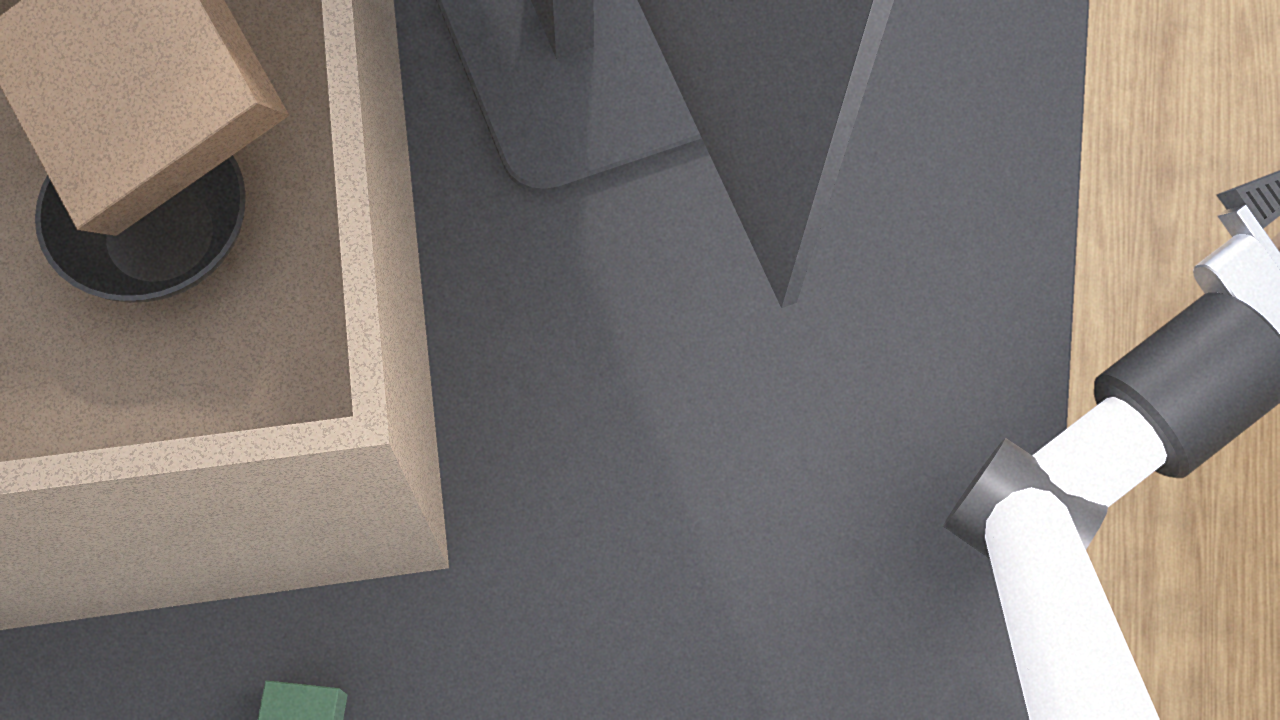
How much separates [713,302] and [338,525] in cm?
27.1

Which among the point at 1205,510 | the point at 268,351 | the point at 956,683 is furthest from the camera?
the point at 1205,510

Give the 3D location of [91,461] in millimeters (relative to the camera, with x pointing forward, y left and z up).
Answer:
(534, 212, -39)

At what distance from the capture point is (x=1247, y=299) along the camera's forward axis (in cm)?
66.7

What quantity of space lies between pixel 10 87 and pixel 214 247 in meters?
0.14

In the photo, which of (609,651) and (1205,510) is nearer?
(609,651)

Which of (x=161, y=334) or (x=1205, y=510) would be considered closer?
(x=161, y=334)

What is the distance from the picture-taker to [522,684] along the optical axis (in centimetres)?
72.3

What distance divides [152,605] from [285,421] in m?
0.12

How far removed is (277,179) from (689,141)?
0.25 meters

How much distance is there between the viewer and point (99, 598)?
0.70 meters

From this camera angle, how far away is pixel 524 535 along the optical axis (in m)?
0.75

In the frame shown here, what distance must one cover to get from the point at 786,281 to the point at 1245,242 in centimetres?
23.2

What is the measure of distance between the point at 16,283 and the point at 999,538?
56.4 centimetres

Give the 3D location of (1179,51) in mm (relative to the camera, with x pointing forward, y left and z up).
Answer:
(1995, -780, 446)

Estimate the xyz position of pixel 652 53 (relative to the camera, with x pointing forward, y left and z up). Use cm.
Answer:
(85.3, -0.8, 19.0)

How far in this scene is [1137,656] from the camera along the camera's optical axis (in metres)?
1.68

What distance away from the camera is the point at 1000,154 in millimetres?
845

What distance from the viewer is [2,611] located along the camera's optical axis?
692 millimetres

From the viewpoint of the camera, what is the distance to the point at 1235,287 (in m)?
0.67

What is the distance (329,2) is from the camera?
2.010 ft

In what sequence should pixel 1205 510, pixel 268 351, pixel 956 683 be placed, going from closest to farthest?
pixel 956 683
pixel 268 351
pixel 1205 510

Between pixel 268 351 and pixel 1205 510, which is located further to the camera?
pixel 1205 510
